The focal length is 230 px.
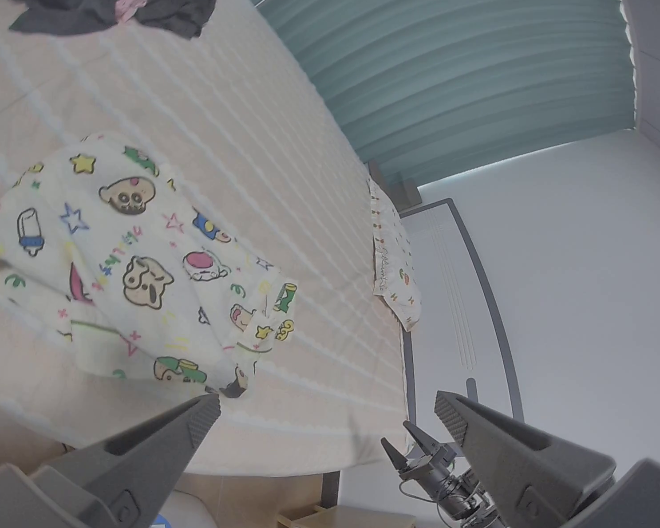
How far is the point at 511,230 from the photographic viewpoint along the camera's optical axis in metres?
1.11

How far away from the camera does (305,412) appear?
0.33 meters

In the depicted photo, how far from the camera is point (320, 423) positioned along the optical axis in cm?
35.4

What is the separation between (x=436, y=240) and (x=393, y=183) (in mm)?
714

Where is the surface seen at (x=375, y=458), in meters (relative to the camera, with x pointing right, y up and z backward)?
(0.129, -0.530, -0.496)

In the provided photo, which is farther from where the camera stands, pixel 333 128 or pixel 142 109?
pixel 333 128

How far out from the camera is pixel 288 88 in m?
0.71

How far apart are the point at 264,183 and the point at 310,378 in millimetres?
373

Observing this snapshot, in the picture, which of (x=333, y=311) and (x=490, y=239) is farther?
(x=490, y=239)

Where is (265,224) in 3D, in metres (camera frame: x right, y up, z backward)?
(-0.113, 0.070, -0.396)

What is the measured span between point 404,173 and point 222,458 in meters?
1.94

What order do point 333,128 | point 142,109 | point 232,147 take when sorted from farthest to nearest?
1. point 333,128
2. point 232,147
3. point 142,109

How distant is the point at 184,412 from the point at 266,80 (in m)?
0.81

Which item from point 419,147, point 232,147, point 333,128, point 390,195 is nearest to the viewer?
point 232,147

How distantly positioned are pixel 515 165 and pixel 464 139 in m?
0.44

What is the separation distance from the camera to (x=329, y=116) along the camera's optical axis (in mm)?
1066

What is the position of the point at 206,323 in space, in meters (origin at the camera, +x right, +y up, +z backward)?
(-0.110, -0.051, -0.183)

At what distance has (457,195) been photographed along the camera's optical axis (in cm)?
149.0

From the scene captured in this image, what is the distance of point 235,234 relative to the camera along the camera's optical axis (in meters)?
0.33

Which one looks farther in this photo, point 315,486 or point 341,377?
point 315,486

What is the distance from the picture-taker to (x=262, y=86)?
0.54 metres

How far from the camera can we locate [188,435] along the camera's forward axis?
59 millimetres

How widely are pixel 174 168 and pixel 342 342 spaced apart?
0.47 metres
